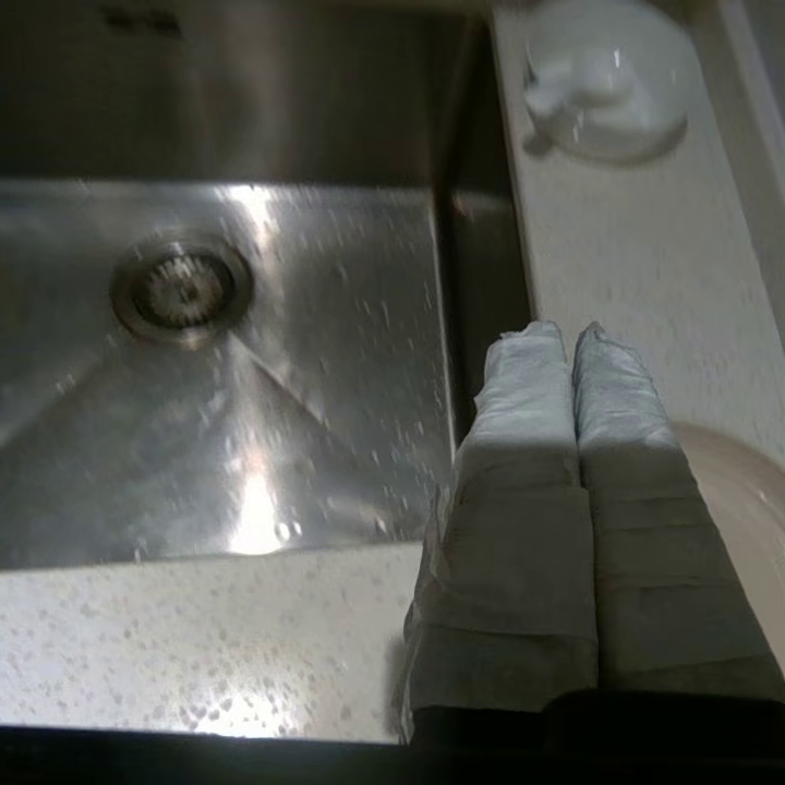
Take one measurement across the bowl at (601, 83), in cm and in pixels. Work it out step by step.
Real size ≈ 13.3 cm
Endpoints: (523, 83), (703, 83)
Size in pixels = 703 - 523 = 180 px
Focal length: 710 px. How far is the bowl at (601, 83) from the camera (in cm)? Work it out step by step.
Depth = focal length × real size / size in pixels = 710 × 13.3 / 180 = 52.5 cm
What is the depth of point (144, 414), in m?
0.583
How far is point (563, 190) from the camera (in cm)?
46.3
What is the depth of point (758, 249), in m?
0.467
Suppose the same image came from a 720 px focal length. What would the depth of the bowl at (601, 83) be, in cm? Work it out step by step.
Depth = focal length × real size / size in pixels = 720 × 13.3 / 180 = 53.2 cm
